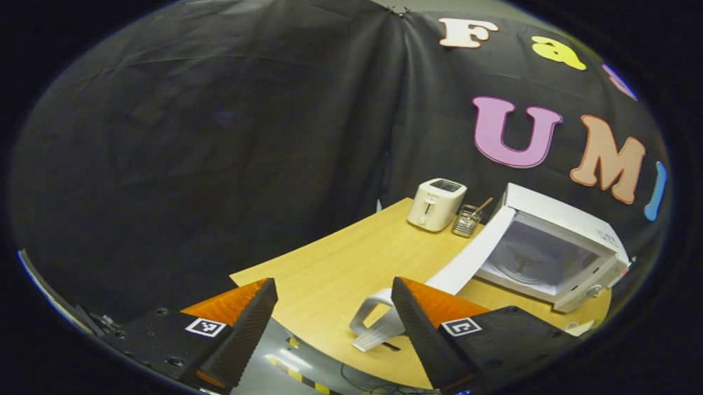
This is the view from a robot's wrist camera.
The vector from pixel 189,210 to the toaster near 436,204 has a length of 69.1cm.
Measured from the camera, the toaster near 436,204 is 61.9cm away.
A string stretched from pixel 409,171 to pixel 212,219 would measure 73.4cm.
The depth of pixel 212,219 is 53.3cm.
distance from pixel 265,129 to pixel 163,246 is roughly 47.6cm
